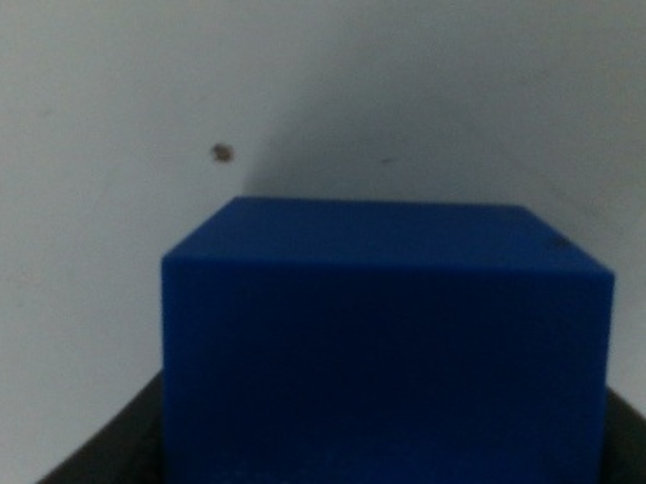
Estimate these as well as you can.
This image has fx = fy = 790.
If you measured straight from the spot at pixel (477, 51) to the blue cube at (387, 371) with a ruler, what would you get, in cm? Write numbers in words.
=> eight centimetres
is the spot at pixel (631, 18) more distant from the lens than the blue cube at (387, 371)
(yes/no)
=> yes
From the camera's point of view, is the spot at pixel (103, 35) more than 20 centimetres away? (yes/no)
=> no
